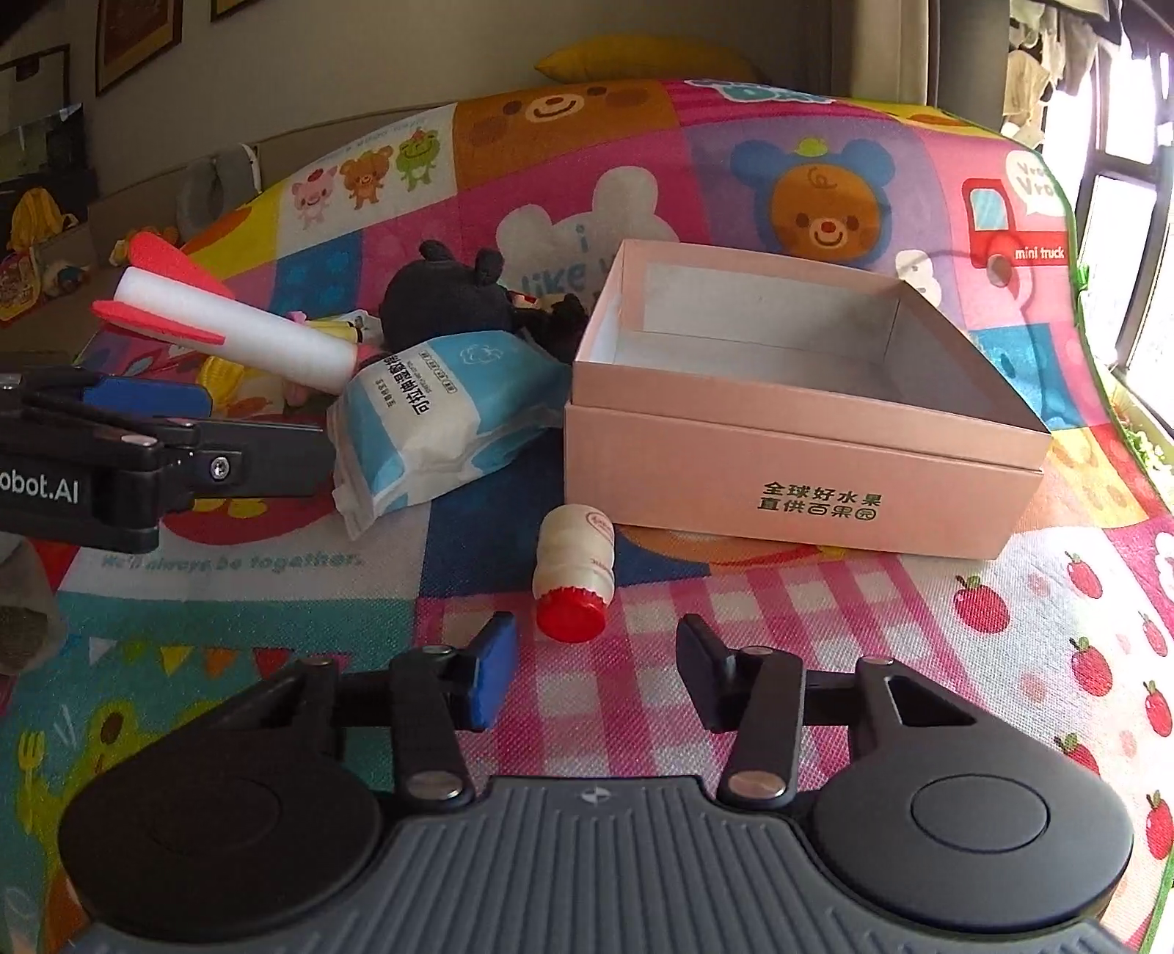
the depth move for the red cap near (572,616) to reach the black plush toy near (448,294), relative to the camera, is farther
the yellow toy near (221,379) is the destination; in depth from the camera, the red cap near (572,616) goes farther
With the blue-and-white packet as the reference, the yellow toy near (221,379) lies to the left in the picture.
For the black plush toy near (448,294) to get to the yellow toy near (221,379), it must be dragged across the image to the left.
If the robot picked up the yellow toy near (221,379), it would carry it to the red cap near (572,616) by moving it to the right in the frame.
